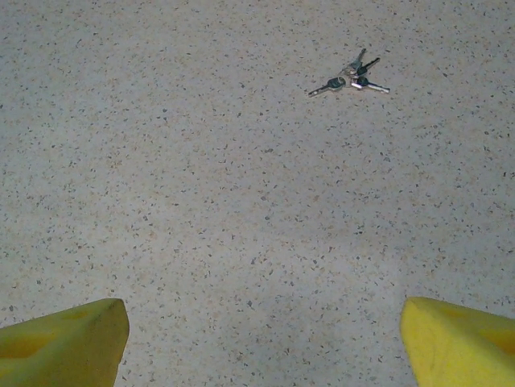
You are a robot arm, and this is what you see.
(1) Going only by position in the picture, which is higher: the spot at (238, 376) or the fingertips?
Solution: The fingertips are higher in the picture.
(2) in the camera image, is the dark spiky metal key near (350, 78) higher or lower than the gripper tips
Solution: In the camera image, the dark spiky metal key near (350, 78) appears higher than the gripper tips.
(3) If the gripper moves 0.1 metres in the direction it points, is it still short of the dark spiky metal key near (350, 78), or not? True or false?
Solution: true
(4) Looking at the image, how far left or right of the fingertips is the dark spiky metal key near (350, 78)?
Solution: Something like 8 centimetres right.
